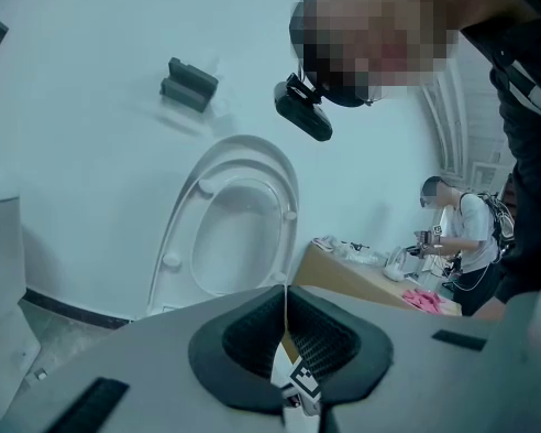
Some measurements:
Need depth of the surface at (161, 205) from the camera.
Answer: 21.1 inches
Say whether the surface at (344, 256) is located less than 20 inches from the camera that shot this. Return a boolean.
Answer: false
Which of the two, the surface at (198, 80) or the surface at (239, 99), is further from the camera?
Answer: the surface at (239, 99)
